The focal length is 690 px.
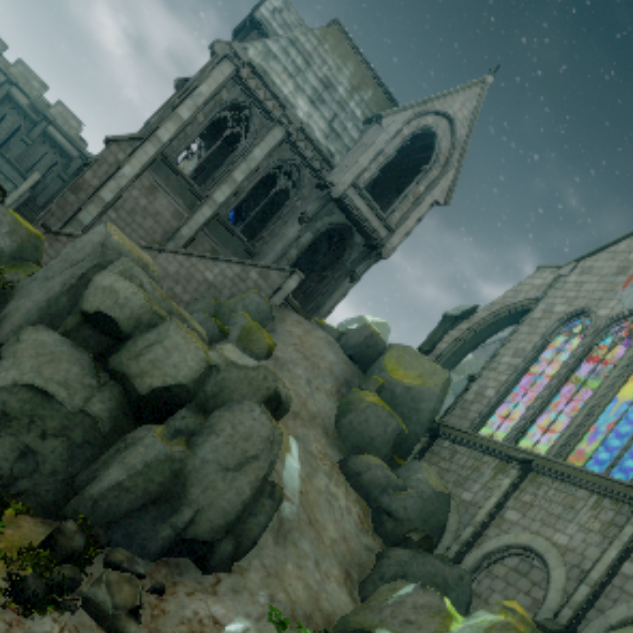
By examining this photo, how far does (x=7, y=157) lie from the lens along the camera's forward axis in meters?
41.1

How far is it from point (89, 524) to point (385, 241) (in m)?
22.5

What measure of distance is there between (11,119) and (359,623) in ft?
131

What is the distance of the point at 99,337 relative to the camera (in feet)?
57.2

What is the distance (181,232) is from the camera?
29847mm

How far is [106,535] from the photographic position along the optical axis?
13910 mm

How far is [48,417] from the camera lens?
51.2 ft

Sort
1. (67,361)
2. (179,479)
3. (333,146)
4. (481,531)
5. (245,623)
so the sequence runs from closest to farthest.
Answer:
(245,623) < (179,479) < (67,361) < (481,531) < (333,146)

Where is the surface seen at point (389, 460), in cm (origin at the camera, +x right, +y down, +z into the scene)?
(271, 551, 2549)

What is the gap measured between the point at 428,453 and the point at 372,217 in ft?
38.5

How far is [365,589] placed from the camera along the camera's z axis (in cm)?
1835

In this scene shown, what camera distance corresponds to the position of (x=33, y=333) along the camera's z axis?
656 inches

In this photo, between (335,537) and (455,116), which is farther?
(455,116)

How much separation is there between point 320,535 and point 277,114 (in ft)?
66.0

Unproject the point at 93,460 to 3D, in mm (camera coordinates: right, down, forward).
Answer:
(-5234, 3389, 15480)

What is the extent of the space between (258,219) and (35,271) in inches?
726

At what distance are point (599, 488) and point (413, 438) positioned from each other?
8160mm

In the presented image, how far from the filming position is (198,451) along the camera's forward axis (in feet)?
49.3

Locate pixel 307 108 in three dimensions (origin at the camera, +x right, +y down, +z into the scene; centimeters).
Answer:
(-50, -914, 3292)

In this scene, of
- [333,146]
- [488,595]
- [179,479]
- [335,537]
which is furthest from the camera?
[333,146]

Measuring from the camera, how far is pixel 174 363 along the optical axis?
16.4 m

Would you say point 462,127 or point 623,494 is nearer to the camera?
point 623,494

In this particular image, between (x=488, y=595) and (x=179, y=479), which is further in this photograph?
(x=488, y=595)
